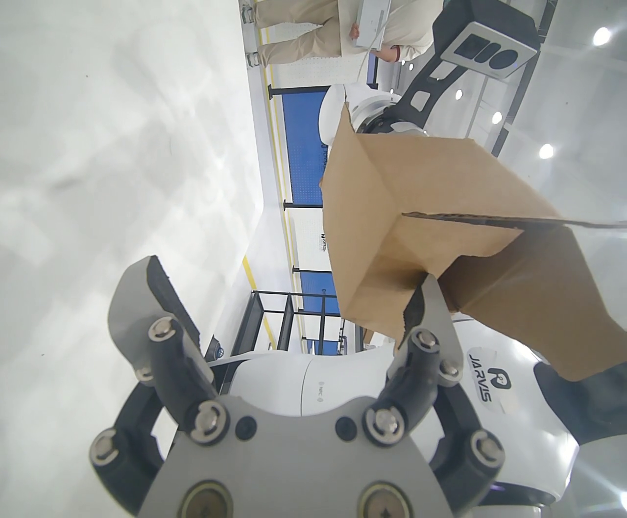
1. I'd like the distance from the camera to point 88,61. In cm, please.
16cm.
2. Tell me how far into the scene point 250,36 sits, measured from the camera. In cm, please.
194cm.
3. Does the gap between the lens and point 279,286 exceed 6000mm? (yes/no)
No.
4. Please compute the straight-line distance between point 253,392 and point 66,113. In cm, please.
53cm.
